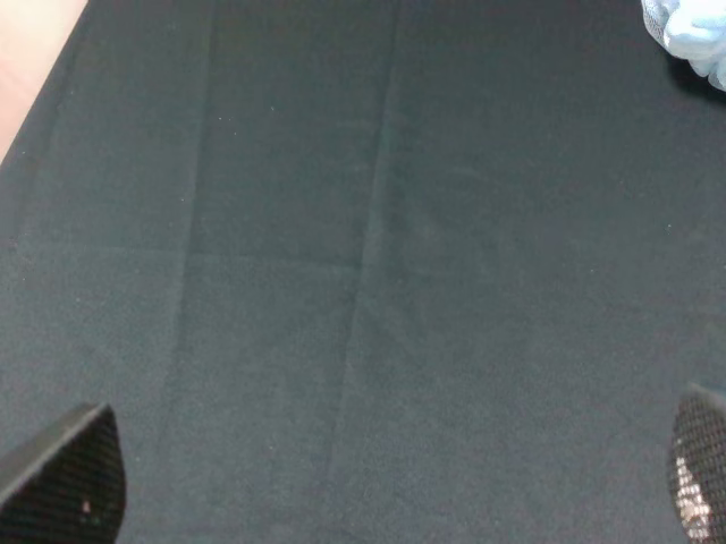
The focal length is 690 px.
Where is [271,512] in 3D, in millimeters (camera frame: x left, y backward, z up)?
(43, -329, -116)

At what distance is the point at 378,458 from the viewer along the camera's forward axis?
343 millimetres

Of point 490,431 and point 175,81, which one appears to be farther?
point 175,81

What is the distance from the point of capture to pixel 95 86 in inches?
18.21

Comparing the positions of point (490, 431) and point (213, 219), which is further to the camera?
point (213, 219)

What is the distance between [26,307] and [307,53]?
0.815 feet

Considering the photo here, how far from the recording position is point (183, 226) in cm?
40.8

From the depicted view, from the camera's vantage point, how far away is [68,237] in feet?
1.32

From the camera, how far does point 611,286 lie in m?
0.40

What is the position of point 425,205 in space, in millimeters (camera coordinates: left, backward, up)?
(-39, -422, 38)

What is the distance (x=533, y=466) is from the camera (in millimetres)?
344

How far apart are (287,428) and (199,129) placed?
20.7 centimetres

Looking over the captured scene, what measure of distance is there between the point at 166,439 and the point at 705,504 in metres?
0.29

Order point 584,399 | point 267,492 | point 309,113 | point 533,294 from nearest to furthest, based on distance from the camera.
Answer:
point 267,492 < point 584,399 < point 533,294 < point 309,113

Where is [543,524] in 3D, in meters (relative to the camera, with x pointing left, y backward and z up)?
(-0.086, -0.330, -0.122)

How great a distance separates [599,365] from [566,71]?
0.22 metres

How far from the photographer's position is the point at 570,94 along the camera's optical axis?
474 mm

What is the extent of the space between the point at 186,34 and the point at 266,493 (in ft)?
1.06

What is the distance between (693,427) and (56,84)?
18.11 inches

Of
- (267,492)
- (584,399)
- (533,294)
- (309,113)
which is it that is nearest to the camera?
(267,492)

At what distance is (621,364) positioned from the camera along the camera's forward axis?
0.37 metres

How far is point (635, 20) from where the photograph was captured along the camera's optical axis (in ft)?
1.68
